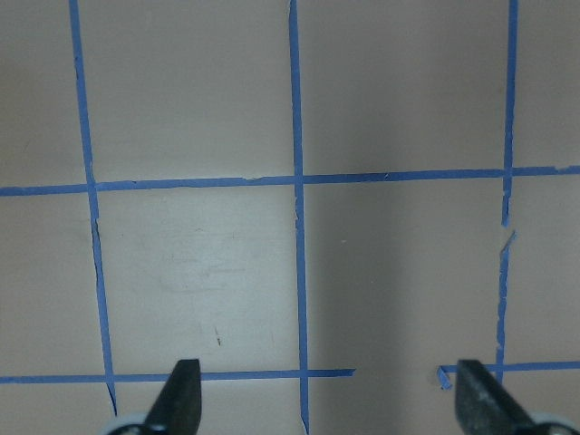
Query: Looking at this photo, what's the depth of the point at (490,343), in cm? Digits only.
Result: 51.3
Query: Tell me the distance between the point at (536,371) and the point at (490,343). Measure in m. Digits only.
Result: 0.070
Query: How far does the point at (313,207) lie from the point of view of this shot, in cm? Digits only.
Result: 48.9
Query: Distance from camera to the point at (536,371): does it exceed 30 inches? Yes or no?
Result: no
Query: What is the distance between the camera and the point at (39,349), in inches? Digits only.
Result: 20.2
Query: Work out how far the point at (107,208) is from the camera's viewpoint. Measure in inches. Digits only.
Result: 19.3
